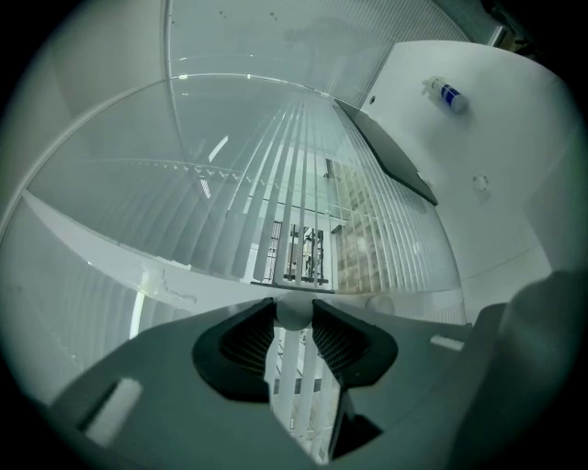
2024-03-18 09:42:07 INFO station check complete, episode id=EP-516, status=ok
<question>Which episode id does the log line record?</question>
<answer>The log line records episode id EP-516.</answer>
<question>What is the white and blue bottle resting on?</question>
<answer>A white surface</answer>
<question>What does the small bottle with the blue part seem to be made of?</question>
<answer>It seems to be made of plastic.</answer>
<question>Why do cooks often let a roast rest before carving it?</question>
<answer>Resting helps the meat keep more of its juices when it is cut.</answer>
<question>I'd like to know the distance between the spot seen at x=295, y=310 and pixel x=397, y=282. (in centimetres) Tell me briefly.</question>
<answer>Best guess: 17.0cm.</answer>
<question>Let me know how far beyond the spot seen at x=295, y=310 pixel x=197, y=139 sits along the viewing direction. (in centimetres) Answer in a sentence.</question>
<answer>Pixel x=197, y=139 is farther by 11.3cm.</answer>
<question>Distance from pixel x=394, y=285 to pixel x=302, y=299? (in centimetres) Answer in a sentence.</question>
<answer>It's about 15.7cm.</answer>
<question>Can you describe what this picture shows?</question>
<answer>A fisheye view past two dark gripper fingers shows long pale slats, a glossy see-through or reflective surface, and a white surface with a small bottle on it.</answer>
